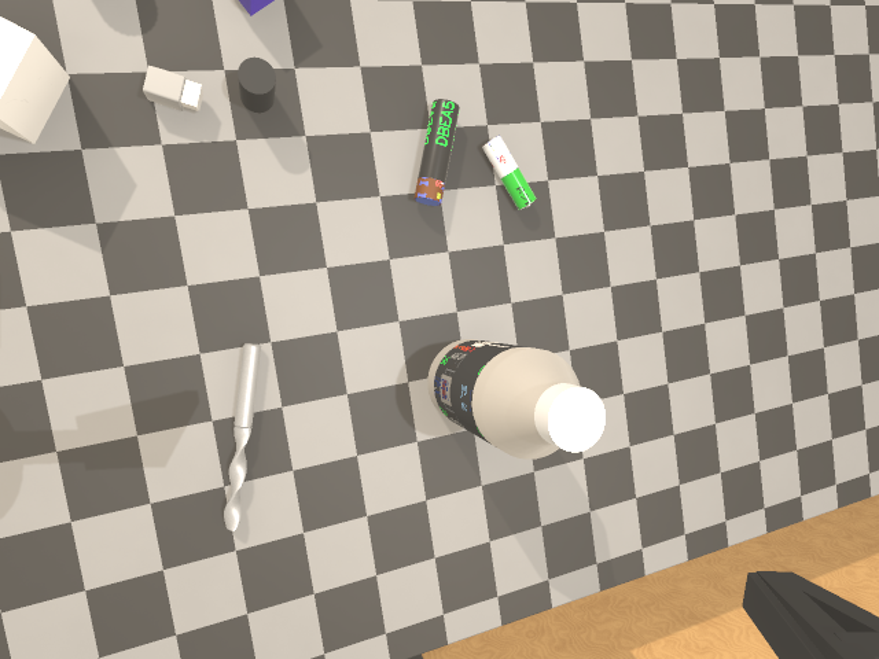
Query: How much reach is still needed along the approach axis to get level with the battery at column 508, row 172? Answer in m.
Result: 0.329 metres
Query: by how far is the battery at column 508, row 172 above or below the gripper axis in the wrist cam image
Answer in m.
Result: 0.058 metres up
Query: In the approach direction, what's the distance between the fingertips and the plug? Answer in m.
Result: 0.270 metres
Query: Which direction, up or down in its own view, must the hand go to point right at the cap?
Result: Up
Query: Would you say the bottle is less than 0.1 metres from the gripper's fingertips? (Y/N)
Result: N
